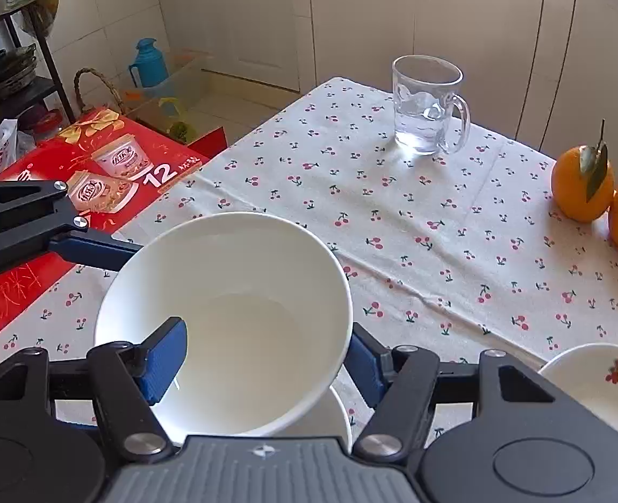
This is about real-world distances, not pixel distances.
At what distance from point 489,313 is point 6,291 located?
19.83 inches

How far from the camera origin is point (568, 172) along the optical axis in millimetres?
353

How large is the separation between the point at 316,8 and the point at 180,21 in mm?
761

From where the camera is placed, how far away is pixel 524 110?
3.323 ft

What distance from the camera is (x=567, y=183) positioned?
0.358 meters

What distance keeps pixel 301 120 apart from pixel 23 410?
19.62 inches

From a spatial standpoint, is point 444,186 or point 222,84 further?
point 222,84

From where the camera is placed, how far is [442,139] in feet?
1.454

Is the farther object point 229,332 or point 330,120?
point 330,120

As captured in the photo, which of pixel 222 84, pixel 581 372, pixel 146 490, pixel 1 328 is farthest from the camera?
pixel 222 84

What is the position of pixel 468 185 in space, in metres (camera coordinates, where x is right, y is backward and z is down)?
(0.179, -0.417, -0.070)

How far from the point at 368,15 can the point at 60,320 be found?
3.965ft

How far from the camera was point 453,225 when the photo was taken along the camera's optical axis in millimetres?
380

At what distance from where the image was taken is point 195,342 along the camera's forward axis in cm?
16.5

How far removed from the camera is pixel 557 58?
33.19 inches

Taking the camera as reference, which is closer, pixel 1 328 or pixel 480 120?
pixel 1 328

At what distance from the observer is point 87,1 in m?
1.249

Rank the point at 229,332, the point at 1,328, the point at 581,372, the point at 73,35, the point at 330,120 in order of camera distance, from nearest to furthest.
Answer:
the point at 229,332 → the point at 581,372 → the point at 1,328 → the point at 330,120 → the point at 73,35

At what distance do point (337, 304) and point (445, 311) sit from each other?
0.202 meters

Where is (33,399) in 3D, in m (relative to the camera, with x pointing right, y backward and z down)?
(-0.053, -0.061, 0.030)

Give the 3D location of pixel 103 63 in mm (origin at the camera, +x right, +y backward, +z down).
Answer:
(-893, -1466, -837)

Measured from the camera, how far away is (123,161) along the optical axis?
20.32 inches

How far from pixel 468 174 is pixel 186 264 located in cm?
36.4
